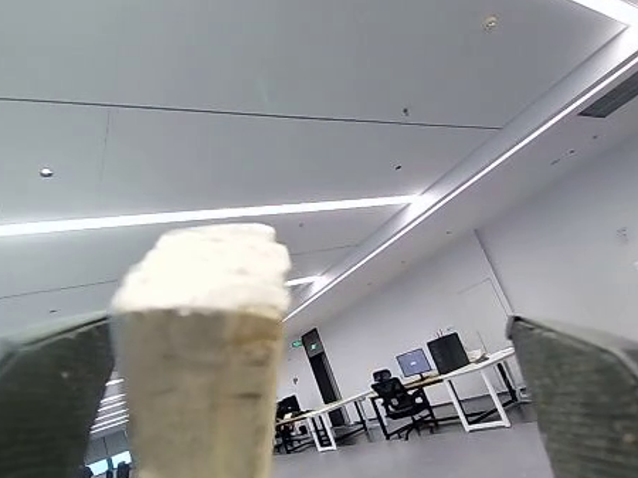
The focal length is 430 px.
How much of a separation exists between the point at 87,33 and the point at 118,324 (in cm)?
223.4

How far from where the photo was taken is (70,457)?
7.7cm

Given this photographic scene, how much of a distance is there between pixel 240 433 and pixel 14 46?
2.296 m

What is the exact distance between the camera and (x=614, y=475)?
6.4 cm

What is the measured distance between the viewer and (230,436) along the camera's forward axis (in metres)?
0.069

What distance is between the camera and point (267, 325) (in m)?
0.072

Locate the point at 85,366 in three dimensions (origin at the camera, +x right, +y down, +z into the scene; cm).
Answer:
(-4.5, 2.5, 8.2)

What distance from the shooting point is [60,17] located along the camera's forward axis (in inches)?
71.86

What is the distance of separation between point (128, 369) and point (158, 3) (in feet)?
7.157

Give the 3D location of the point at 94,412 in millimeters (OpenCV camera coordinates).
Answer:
(-45, 35, 83)

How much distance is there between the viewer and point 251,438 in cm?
7.1

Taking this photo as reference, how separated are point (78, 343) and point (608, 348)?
0.305 feet

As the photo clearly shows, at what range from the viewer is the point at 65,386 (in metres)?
0.076

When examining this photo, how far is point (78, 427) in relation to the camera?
79 mm

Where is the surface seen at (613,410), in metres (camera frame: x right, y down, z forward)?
(0.046, 0.027, 0.065)

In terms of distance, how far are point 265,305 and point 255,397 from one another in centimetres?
1.6

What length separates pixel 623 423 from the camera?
63 mm
